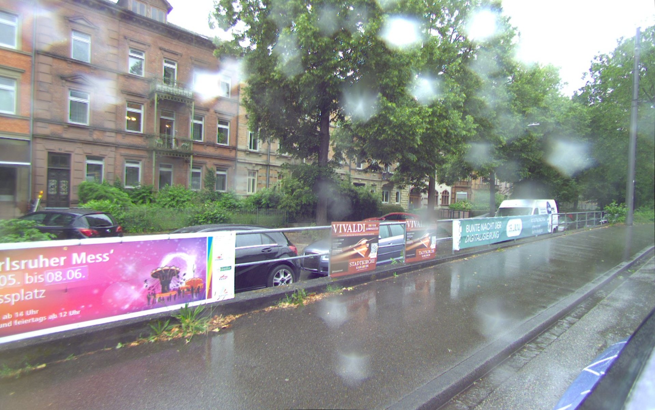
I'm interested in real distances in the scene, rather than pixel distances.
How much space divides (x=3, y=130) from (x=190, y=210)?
417 inches

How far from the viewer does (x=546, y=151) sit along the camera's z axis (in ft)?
96.9

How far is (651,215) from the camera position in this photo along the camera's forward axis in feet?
83.6

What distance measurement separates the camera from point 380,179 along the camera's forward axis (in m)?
40.2

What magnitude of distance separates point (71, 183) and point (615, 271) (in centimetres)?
2499

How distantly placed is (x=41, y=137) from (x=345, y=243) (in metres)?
21.6

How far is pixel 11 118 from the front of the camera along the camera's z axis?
18.4 metres

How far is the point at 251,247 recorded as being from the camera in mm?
6447

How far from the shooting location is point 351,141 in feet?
78.0

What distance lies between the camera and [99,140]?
69.2ft

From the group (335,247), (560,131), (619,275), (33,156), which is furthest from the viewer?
(560,131)

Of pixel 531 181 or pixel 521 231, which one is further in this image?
pixel 531 181

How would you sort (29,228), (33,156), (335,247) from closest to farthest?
(335,247) < (29,228) < (33,156)

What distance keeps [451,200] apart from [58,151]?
4803 centimetres

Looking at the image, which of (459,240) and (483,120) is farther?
(483,120)

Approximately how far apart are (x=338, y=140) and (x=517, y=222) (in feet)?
52.9

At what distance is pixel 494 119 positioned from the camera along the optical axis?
2171 cm

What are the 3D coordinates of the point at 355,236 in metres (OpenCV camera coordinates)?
(0.54, 0.56, 5.63)

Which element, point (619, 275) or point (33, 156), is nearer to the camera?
point (619, 275)

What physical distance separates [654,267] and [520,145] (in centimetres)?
2183

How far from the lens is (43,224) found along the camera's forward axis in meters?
9.15

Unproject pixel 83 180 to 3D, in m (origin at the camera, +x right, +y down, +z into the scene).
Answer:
(-12.73, -1.06, 17.98)

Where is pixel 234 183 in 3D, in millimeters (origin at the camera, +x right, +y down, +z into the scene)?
(-7170, -1321, 27400)
